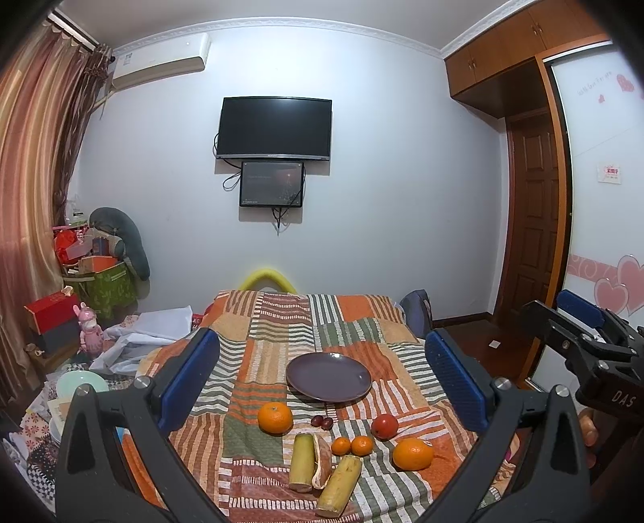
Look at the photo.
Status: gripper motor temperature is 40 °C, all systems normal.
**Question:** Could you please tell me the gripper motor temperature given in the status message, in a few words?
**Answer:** 40 °C

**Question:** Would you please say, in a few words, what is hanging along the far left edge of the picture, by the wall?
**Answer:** A striped curtain

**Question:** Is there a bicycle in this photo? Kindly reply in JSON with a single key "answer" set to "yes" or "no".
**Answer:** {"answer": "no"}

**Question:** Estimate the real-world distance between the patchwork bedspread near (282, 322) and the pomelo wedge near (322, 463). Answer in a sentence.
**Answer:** A string stretched from the patchwork bedspread near (282, 322) to the pomelo wedge near (322, 463) would measure 534 mm.

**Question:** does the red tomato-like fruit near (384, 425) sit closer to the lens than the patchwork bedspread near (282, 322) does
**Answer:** Yes.

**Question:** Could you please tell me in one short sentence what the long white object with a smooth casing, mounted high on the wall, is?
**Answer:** It is an air conditioner.

